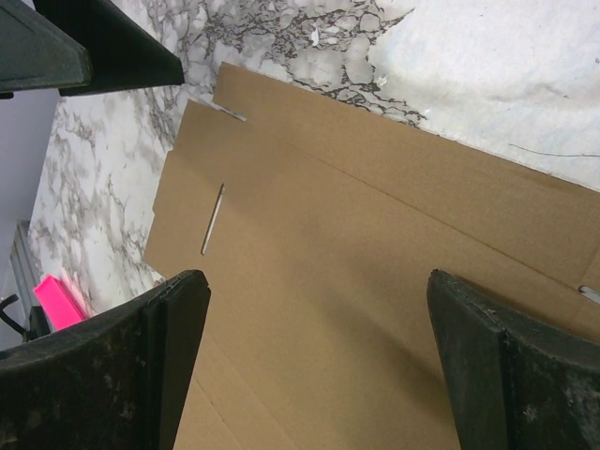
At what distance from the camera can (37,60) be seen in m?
0.15

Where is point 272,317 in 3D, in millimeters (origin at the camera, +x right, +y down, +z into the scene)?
(-14, 49, 217)

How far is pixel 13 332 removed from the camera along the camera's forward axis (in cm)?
61.6

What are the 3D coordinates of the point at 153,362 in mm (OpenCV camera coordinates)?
(-37, 35, 107)

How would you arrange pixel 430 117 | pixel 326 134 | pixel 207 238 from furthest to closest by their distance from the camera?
pixel 207 238
pixel 326 134
pixel 430 117

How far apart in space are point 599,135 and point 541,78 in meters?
0.03

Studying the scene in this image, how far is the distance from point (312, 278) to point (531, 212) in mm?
103

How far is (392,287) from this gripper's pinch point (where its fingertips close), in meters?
0.04

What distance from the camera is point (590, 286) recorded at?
114 millimetres

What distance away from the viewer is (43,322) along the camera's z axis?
1.728ft

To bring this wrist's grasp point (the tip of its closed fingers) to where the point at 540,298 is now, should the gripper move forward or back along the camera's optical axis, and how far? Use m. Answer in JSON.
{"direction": "back", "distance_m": 0.025}

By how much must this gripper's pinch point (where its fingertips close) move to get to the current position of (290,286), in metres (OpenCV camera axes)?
(-0.011, 0.012, 0.060)

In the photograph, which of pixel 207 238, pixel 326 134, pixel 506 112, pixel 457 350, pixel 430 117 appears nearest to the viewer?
pixel 457 350

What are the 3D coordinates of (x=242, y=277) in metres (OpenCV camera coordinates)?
(-0.033, 0.030, 0.239)

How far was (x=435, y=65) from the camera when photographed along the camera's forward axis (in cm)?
15.9

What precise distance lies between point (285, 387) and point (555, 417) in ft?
0.53

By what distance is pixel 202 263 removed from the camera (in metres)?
0.27

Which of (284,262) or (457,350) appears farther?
(284,262)

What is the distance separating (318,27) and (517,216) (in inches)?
5.57

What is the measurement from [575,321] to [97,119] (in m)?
0.47

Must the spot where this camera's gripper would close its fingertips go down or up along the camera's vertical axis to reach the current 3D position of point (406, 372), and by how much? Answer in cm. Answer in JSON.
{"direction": "down", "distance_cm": 3.8}

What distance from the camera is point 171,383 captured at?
0.12m

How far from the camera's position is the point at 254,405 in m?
0.22

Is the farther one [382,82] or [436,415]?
[382,82]

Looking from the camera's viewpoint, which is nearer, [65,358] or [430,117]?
[65,358]

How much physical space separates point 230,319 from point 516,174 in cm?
17.5

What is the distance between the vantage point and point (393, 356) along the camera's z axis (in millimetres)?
162
